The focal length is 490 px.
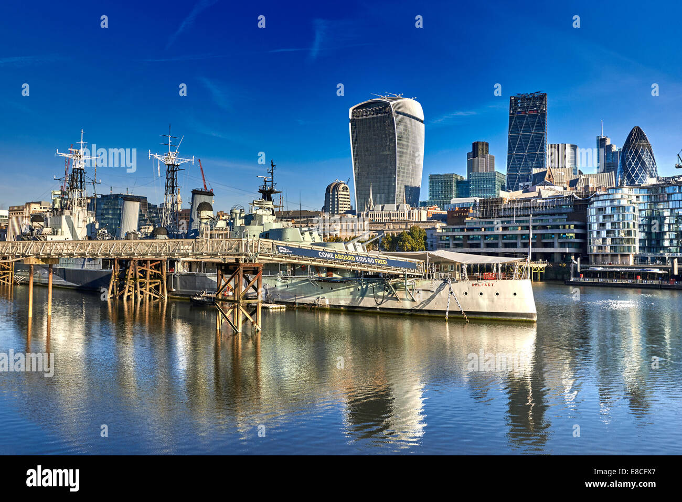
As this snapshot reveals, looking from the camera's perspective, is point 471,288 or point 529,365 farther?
point 471,288

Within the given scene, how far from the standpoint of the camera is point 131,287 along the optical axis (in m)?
69.9

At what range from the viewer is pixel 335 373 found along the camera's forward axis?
29266mm

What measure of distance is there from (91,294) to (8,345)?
45363mm

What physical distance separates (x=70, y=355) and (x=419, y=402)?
79.1 ft

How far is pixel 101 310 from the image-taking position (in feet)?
190

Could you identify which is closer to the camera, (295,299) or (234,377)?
(234,377)

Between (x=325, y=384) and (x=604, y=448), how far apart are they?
534 inches

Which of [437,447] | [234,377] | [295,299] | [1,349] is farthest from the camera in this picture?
[295,299]

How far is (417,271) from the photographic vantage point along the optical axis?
51969 mm

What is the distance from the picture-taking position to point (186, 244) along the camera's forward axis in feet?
141

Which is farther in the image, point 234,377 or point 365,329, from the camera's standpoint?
point 365,329

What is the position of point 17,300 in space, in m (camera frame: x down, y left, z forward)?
(6.85, 44.56, 67.75)

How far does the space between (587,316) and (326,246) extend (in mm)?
30955

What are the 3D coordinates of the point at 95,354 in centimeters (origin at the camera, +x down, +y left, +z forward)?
(711, 1688, 3391)

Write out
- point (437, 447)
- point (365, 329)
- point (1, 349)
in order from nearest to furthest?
point (437, 447)
point (1, 349)
point (365, 329)

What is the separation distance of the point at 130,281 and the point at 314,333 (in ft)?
123

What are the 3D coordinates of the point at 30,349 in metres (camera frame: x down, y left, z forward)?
(7.01, 22.22, 35.22)

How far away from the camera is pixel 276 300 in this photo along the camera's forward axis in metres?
61.9

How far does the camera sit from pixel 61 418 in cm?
2123

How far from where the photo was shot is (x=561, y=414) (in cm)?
2273

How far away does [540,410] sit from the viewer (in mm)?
23219

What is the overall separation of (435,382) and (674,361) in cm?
1840
